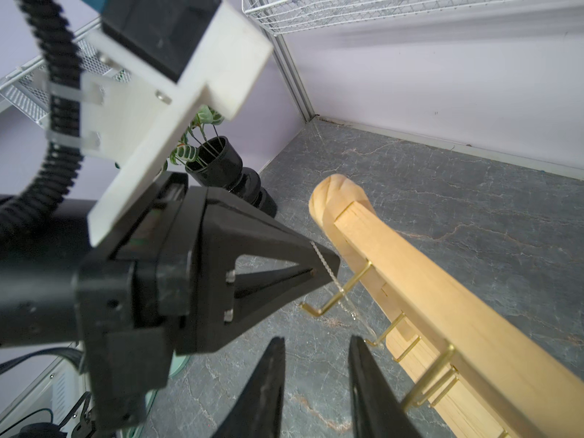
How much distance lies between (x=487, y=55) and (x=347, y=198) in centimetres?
36.9

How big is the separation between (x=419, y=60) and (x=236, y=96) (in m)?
0.445

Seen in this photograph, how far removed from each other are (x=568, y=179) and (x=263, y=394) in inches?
18.97

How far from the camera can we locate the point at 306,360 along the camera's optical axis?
0.355 meters

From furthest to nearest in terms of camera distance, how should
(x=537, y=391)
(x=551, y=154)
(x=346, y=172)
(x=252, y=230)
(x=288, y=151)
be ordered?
(x=288, y=151) → (x=346, y=172) → (x=551, y=154) → (x=252, y=230) → (x=537, y=391)

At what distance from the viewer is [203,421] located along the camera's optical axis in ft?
1.240

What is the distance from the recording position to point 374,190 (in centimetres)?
46.3

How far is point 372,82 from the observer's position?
1.647 ft

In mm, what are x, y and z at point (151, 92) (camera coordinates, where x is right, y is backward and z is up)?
(-49, -90, 41)

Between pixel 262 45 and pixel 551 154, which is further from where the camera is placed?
pixel 551 154

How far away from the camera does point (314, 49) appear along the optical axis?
0.563m

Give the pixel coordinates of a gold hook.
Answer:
(341, 293)

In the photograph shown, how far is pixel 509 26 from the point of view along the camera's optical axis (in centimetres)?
28.3

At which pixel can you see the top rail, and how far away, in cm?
[435,295], 9.4 cm

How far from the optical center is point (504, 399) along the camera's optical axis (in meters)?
0.073

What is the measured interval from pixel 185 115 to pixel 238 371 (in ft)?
1.312

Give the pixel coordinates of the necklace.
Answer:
(324, 266)

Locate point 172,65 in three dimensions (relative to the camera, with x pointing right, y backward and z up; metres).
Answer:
(-0.038, -0.082, 0.046)

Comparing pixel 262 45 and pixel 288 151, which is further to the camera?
pixel 288 151

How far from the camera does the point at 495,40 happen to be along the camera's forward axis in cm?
30.2
